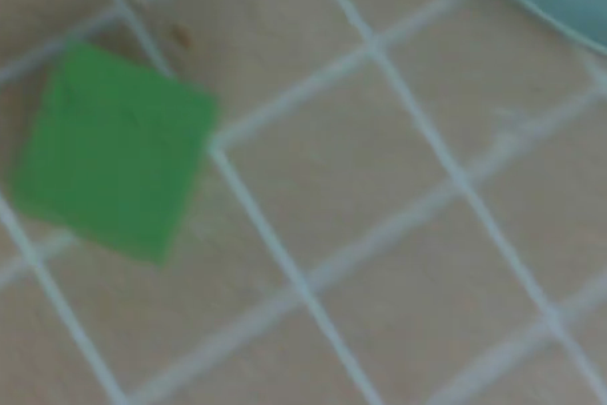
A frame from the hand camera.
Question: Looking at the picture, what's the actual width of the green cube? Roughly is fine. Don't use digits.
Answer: Four centimetres

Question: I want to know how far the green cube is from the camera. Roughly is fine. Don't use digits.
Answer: Twenty-five centimetres

